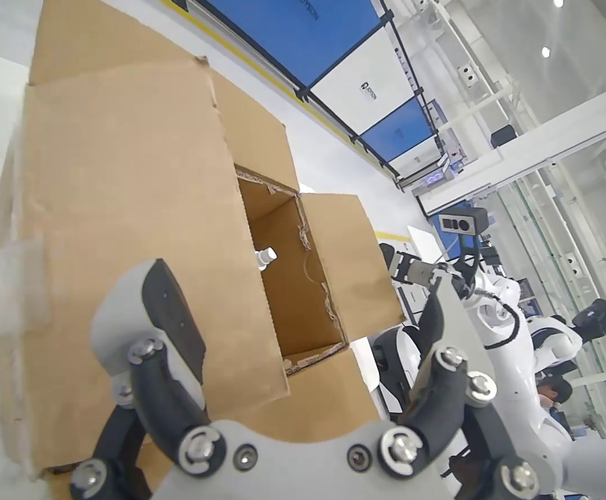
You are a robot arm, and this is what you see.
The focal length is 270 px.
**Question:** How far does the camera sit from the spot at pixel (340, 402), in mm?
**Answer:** ~277 millimetres

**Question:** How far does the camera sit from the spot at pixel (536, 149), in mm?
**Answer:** ~3878 millimetres

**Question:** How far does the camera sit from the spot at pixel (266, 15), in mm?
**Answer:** ~2030 millimetres

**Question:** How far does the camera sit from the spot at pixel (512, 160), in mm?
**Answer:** ~4141 millimetres

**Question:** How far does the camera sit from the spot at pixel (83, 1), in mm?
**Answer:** ~214 millimetres

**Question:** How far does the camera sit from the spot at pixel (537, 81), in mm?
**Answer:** ~4646 millimetres

